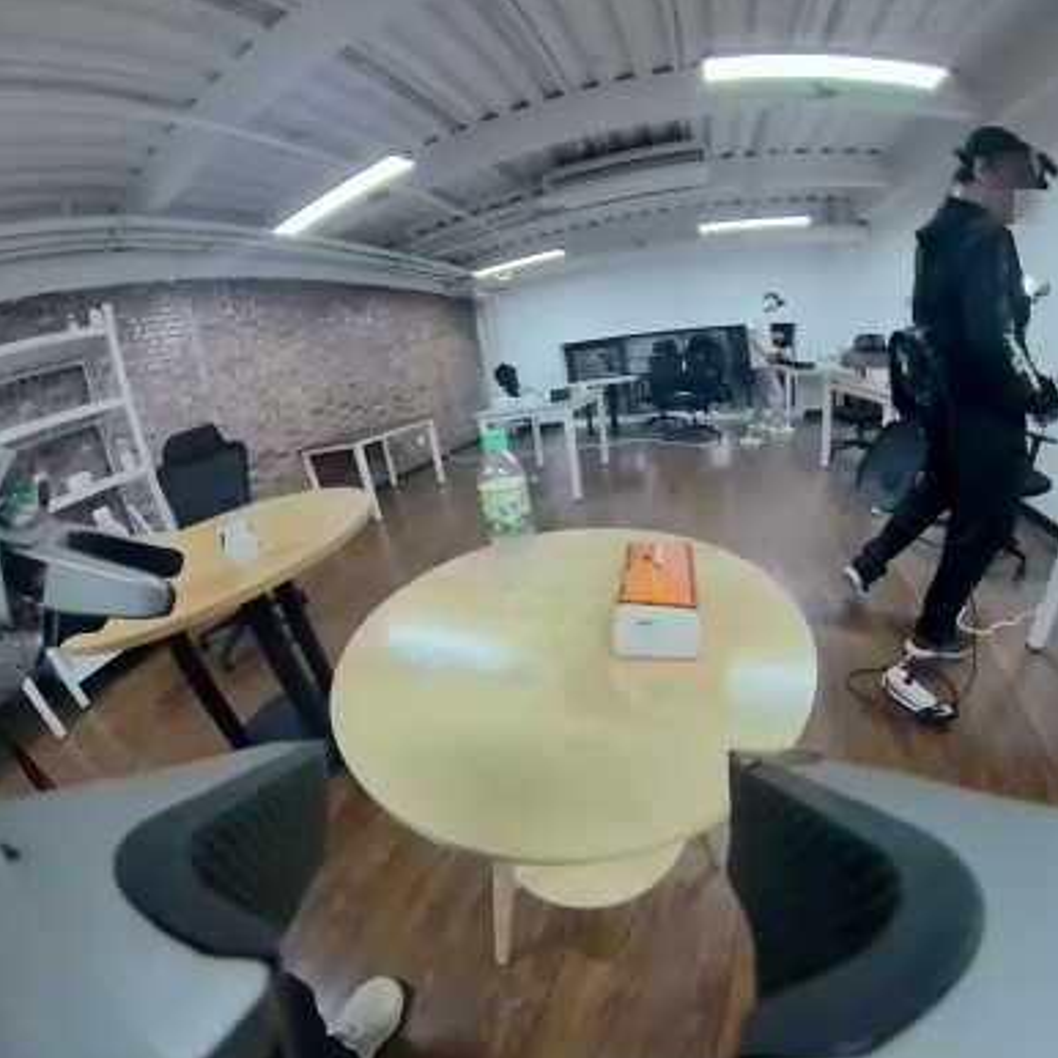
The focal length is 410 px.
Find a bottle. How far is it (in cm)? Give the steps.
Pixel: (505, 491)
Opposite edges: (495, 430), (510, 535)
Apparent span = sqrt((510 - 495)^2 + (535 - 430)^2) = 106 px
True span: about 13.2 cm
Depth = focal length * true span / apparent span = 410 * 13.2 / 106 = 51.1 cm
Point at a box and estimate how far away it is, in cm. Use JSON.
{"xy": [659, 596], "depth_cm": 40.5}
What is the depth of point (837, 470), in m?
3.017
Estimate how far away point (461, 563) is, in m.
0.741
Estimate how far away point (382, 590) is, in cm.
233.1
